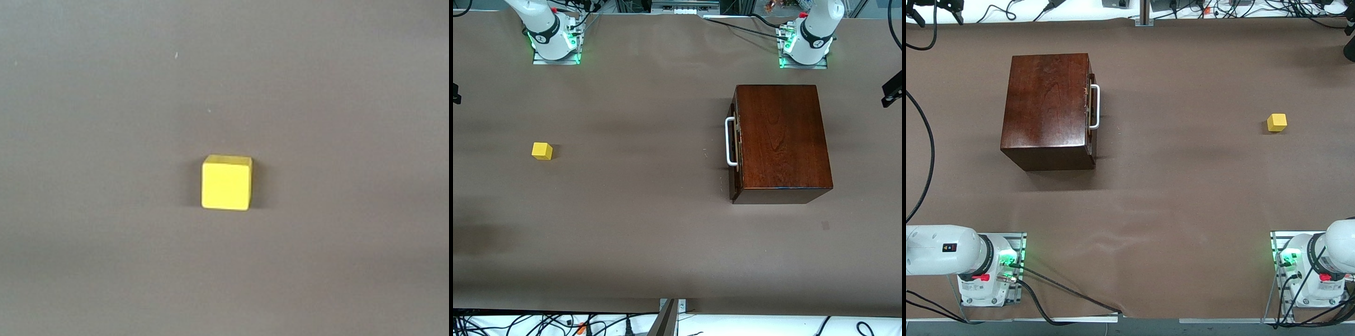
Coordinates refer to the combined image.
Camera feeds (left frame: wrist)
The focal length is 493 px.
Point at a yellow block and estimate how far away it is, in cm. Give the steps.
Position in the image: (225, 184)
Opposite edges: (201, 183), (251, 183)
Apparent size = 251 − 201 = 50 px
Real size ≈ 5.3 cm
Distance = focal length × real size / apparent size = 493 × 5.3 / 50 = 52.3 cm
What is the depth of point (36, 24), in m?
0.517
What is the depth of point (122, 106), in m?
0.543
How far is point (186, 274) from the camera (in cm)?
60.2
